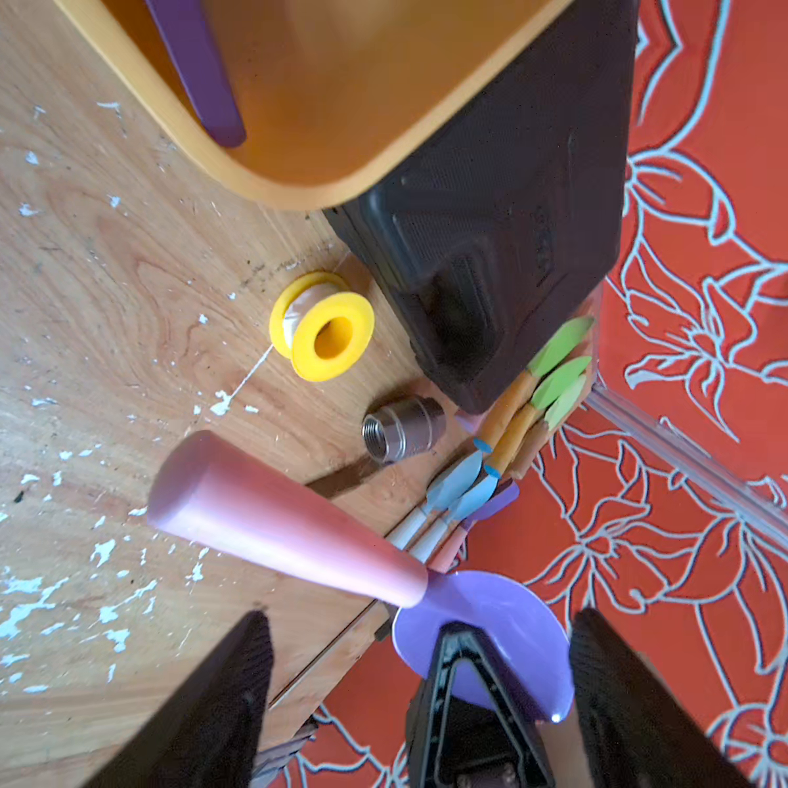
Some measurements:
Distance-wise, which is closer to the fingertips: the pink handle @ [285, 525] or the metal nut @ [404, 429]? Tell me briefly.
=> Closer one's the pink handle.
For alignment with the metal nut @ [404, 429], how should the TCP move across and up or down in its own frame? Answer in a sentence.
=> It's 1.0 cm left and 10.1 cm down in the gripper's frame.
